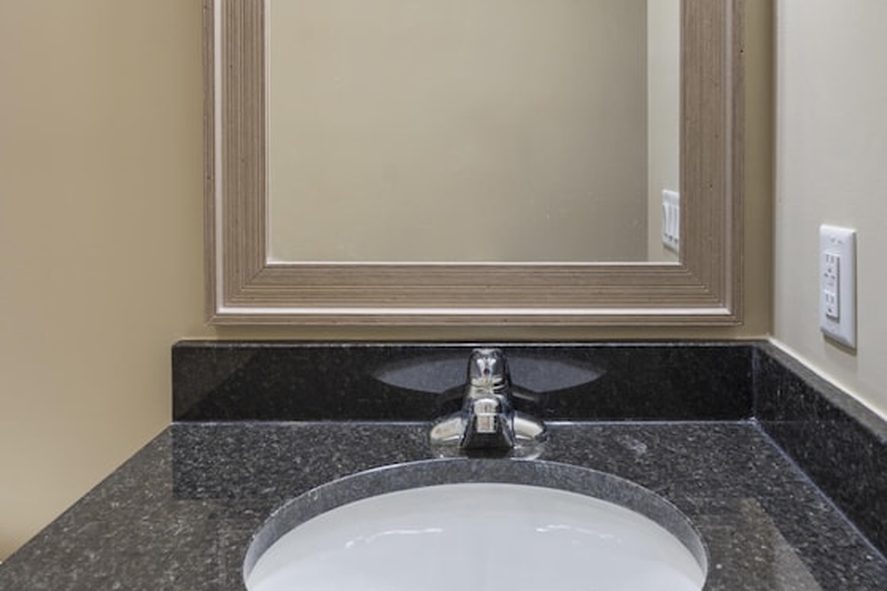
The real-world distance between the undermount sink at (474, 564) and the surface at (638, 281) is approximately 0.4 metres.
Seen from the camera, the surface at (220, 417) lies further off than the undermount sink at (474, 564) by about 0.2 metres.
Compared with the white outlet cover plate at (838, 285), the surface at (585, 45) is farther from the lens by 0.2 metres.
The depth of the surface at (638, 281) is 1.2 metres.
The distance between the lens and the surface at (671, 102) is 1.2 metres.
